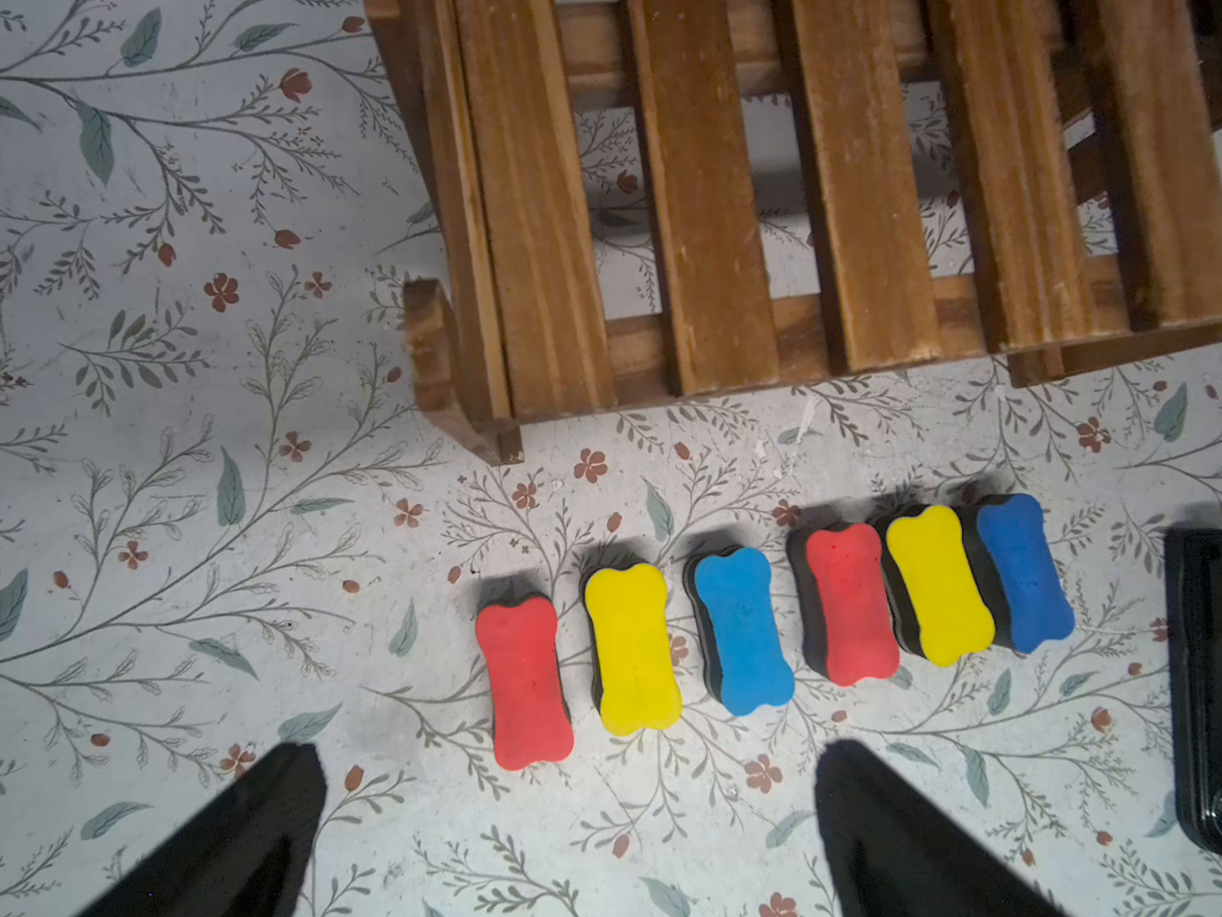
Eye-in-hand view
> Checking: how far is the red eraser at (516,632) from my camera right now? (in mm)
238 millimeters
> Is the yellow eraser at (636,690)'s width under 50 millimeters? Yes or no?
Yes
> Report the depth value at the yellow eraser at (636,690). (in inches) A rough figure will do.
9 inches
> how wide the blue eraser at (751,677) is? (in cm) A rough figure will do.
3 centimeters
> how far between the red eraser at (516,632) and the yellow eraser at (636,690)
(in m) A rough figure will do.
0.06 meters
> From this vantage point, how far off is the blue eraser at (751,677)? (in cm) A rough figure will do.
24 centimeters
